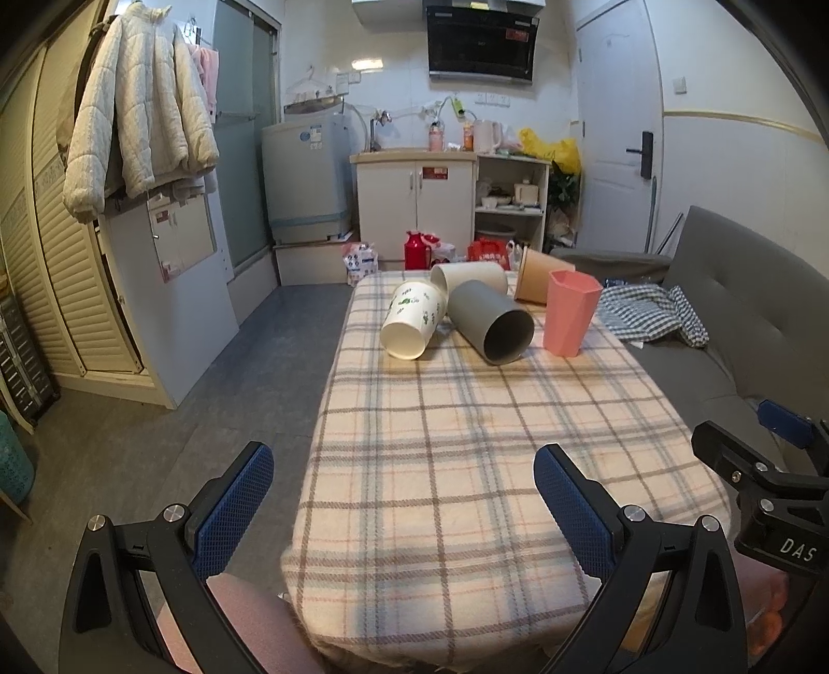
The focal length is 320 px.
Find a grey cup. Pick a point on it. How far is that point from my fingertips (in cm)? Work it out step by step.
Where the fingertips would meet: at (402, 438), depth ≈ 13.1 cm
Grey cup: at (476, 303), depth ≈ 35.5 cm
Ahead = object depth - fingertip depth = 35.5 - 13.1 = 22.4 cm
Right of the fingertips ≈ 8.4 cm
Down from the fingertips ≈ -9.4 cm
Total distance = √(ahead² + right² + down²) = √(22.4² + 8.4² + (-9.4)²) = 25.7 cm
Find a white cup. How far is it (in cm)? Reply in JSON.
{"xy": [415, 312], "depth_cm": 35.1}
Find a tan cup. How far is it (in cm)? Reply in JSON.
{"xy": [537, 265], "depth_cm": 44.3}
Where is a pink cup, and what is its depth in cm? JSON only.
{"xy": [574, 293], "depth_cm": 31.3}
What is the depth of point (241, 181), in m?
1.43
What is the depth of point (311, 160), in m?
1.54
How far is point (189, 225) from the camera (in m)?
1.03
